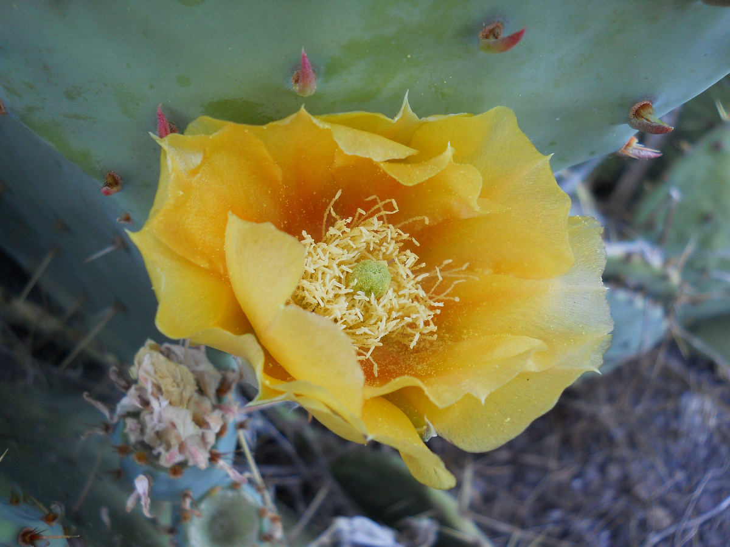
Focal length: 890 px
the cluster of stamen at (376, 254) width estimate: 27mm
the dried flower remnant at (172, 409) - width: 20mm
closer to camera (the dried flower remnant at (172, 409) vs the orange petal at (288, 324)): the orange petal
